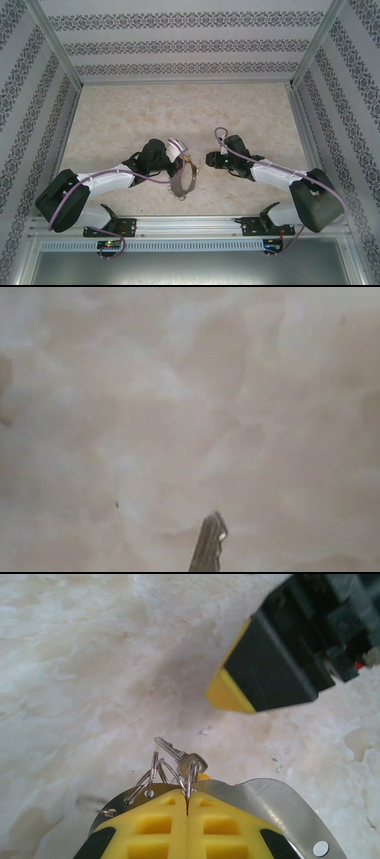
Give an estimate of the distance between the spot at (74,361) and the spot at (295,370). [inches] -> 3.2 in
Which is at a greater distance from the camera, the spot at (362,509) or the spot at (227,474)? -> the spot at (227,474)
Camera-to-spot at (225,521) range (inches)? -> 5.9 in
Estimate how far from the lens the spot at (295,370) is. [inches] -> 5.8 in
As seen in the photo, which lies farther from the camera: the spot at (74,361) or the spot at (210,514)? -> the spot at (74,361)
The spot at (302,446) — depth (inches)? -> 5.6 in
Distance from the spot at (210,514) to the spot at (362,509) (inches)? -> 1.7 in
